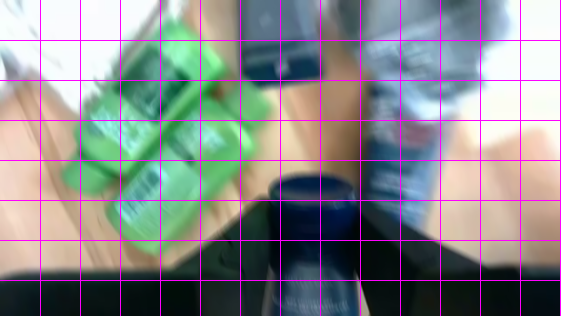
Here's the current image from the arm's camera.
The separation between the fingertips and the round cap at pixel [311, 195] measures 2cm.
